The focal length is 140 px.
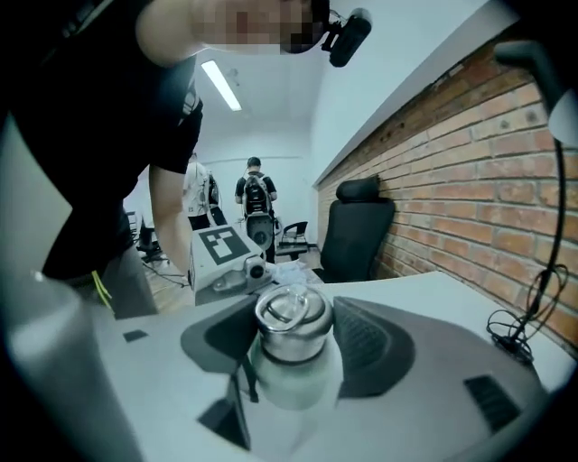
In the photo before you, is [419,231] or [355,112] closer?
[419,231]

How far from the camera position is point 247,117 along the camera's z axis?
277.2 centimetres

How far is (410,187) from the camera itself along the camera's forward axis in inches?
19.39

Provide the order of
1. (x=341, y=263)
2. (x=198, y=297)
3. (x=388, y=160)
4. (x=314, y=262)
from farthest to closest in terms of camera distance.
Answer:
(x=314, y=262) > (x=341, y=263) > (x=388, y=160) > (x=198, y=297)

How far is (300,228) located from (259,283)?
2.583 m

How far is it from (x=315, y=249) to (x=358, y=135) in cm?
261.6

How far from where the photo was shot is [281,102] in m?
2.379

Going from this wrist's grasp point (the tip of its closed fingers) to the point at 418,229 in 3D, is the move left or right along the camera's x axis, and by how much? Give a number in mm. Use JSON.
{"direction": "right", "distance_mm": 538}

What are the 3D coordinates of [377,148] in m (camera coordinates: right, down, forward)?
(0.540, -0.514, 0.708)

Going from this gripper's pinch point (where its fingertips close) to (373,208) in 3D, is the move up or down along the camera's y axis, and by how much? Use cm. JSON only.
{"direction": "up", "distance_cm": 16.8}

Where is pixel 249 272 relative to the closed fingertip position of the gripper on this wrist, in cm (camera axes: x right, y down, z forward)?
(-4.7, 0.0, 5.3)

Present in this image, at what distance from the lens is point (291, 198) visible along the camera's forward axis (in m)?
3.175

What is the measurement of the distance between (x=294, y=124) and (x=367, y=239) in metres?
3.527

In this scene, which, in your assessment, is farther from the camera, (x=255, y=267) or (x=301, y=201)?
(x=301, y=201)

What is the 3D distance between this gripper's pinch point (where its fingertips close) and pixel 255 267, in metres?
0.069

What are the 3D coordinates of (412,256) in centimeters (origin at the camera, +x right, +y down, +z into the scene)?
(53.0, 12.4, 48.4)

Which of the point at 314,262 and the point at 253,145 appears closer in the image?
the point at 314,262

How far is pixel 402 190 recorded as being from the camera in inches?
21.59

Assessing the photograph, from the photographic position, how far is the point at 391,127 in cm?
54.1

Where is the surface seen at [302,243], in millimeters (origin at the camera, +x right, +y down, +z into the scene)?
(211, 331, 3136)

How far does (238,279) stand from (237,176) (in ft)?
11.228

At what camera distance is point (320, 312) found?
0.276 feet

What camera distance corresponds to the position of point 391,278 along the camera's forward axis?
61.8cm

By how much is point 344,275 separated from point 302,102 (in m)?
3.486

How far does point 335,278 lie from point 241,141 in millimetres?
3556

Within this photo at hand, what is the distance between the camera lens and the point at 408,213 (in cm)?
51.4

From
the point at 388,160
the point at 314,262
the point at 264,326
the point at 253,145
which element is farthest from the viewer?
the point at 253,145
